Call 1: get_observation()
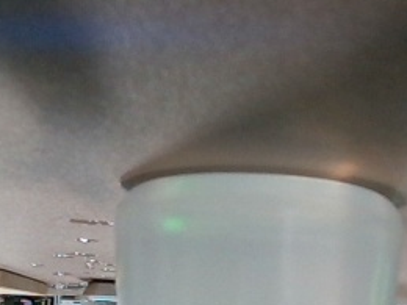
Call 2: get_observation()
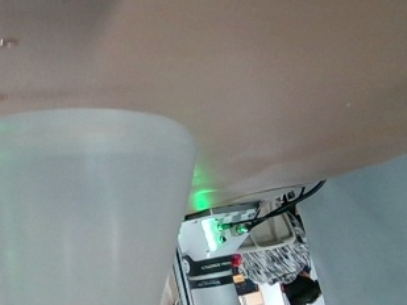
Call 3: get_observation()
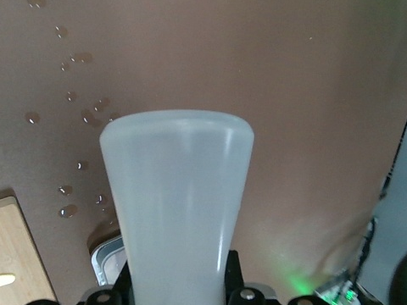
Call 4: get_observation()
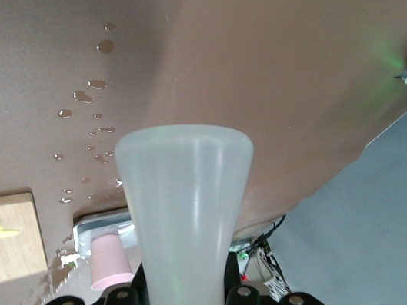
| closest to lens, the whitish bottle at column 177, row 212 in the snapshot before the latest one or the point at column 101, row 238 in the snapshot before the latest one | whitish bottle at column 177, row 212 in the snapshot before the latest one |
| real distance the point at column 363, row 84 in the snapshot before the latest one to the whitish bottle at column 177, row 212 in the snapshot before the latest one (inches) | 24 |
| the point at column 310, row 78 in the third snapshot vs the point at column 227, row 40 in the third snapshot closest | point at column 227, row 40 in the third snapshot |
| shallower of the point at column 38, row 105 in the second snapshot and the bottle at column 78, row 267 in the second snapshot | bottle at column 78, row 267 in the second snapshot |
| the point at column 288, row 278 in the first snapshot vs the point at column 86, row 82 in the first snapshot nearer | point at column 86, row 82 in the first snapshot |
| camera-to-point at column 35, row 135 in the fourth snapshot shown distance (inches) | 14 |
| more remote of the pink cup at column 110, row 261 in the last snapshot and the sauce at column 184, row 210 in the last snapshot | pink cup |
